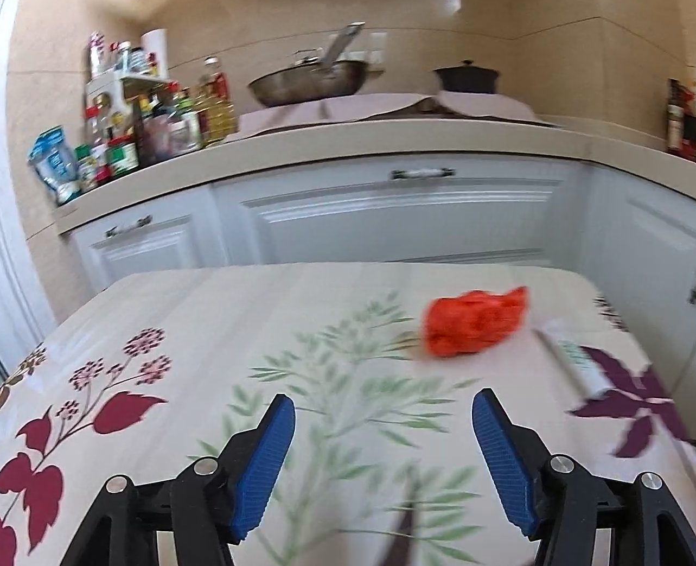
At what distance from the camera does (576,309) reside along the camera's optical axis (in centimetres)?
28.5

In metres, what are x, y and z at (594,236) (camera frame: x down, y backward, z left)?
(-0.125, -0.621, -0.573)

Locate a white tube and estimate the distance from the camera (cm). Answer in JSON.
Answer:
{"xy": [575, 361], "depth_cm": 20.5}

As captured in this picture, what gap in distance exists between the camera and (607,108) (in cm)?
57.3

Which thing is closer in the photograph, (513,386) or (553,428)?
(553,428)

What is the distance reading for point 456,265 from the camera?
15.69 inches

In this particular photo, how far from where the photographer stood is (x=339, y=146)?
1.810 ft

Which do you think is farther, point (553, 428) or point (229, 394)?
point (229, 394)

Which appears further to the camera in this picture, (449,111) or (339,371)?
(449,111)

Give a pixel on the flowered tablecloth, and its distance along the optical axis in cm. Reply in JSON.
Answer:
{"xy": [187, 320], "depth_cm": 35.6}

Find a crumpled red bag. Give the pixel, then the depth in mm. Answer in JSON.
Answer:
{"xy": [473, 320], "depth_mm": 229}

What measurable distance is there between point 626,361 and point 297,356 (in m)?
0.290

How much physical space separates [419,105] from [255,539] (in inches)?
27.10

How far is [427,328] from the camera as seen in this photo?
0.830 ft

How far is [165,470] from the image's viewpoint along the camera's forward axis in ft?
0.579

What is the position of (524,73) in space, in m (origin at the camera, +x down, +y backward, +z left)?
(-0.775, -0.895, -0.598)

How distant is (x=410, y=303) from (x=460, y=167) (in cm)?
38.7

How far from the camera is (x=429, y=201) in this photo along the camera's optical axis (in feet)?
2.040

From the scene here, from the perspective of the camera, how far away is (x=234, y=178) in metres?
0.575

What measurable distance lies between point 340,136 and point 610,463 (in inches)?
22.70
